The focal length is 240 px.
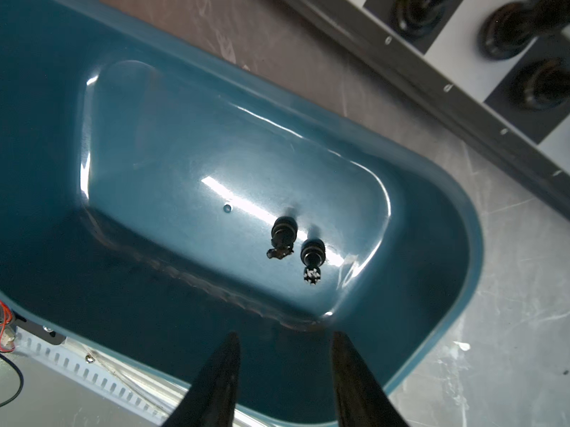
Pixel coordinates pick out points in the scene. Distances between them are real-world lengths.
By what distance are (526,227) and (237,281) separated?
20.2 cm

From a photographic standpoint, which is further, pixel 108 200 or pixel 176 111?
pixel 108 200

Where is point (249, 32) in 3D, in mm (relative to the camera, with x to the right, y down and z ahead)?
(-20, -96, 133)

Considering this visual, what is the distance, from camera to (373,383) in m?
0.07

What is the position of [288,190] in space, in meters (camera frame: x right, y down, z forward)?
(0.002, -0.014, 0.161)

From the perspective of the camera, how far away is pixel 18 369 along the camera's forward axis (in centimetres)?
27.1

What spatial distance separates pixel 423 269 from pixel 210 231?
0.14m

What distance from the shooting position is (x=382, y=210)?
0.514ft

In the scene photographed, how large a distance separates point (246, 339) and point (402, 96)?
0.18m

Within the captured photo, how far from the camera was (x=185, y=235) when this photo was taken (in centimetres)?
18.5

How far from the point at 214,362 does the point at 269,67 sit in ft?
0.46

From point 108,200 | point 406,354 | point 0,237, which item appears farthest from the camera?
point 108,200

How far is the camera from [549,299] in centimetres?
16.9

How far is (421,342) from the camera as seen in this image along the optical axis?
0.11 metres

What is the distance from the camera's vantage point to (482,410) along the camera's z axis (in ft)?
0.71

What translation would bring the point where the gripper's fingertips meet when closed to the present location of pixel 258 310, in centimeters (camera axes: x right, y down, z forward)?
(-2.0, 2.6, 10.2)

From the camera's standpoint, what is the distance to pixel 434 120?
0.14m

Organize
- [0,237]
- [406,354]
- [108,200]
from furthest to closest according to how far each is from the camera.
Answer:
1. [108,200]
2. [0,237]
3. [406,354]

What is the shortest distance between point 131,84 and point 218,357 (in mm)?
157

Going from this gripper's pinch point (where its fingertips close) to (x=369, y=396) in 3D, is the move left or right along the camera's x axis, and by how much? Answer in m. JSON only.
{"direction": "right", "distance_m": 0.023}

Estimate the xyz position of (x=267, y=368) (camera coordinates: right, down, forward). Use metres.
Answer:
(-0.012, 0.101, 0.170)

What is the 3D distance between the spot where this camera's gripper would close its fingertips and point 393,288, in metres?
0.08

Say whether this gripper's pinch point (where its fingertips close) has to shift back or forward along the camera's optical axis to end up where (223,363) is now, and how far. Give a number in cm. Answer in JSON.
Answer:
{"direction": "back", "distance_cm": 2.0}

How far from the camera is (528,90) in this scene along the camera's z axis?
0.10 metres

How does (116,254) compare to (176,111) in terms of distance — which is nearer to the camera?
(176,111)

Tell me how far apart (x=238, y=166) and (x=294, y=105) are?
0.09m

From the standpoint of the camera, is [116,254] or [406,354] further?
[116,254]
